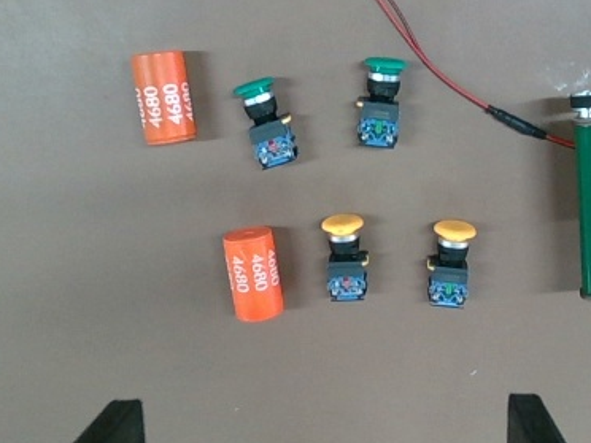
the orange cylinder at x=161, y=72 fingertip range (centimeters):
43.3
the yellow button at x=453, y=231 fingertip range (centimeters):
41.0
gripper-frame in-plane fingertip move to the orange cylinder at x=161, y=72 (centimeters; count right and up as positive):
(-17.0, 12.1)
